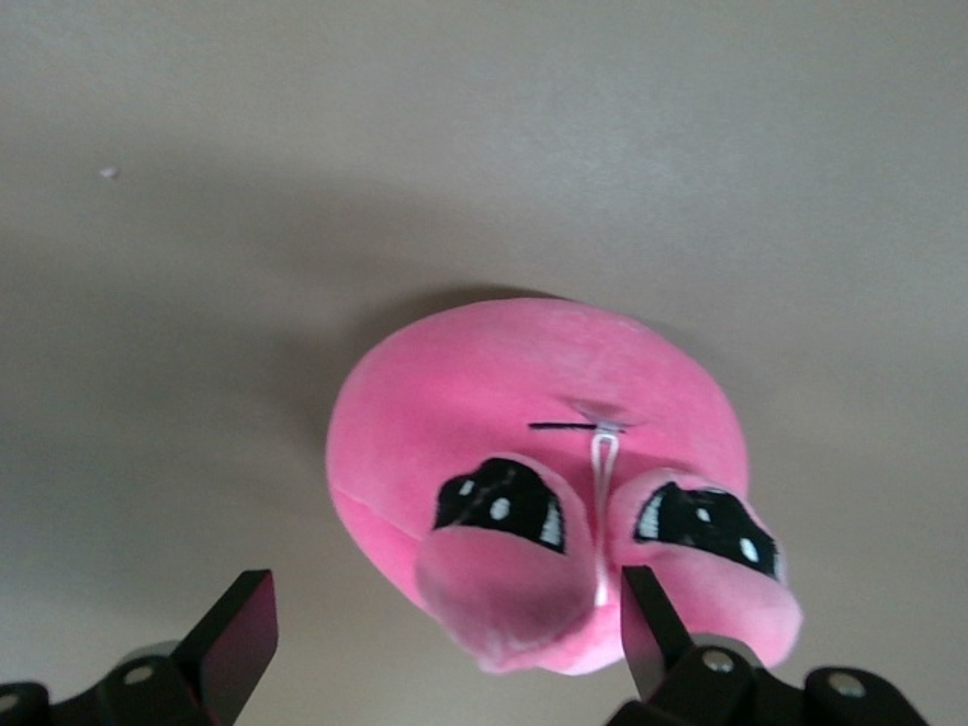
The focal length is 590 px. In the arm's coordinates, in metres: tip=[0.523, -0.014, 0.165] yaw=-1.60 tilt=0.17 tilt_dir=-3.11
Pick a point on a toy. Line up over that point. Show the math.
Toy: at (525, 446)
Going straight down, the gripper lands at: (449, 578)
Error right in the image ≈ 0.024 m
Error up in the image ≈ 0.025 m
Image right, in the arm's axes = (cos(yaw), sin(yaw)) = (cos(-1.60), sin(-1.60)) = (-0.029, -1.000)
Image up, in the arm's axes = (-sin(yaw), cos(yaw)) = (1.000, -0.029)
Move = error right × image right + error up × image up = 0.024 × (-0.029, -1.000) + 0.025 × (1.000, -0.029) = (0.024, -0.025) m
New position = tip + move = (0.523, -0.014) + (0.024, -0.025) = (0.547, -0.039) m
Length of the move = √(0.024² + (-0.025)²) = 0.035 m
Lined up to begin with (within 0.02 m)? 0.035 ≥ 0.02, so no
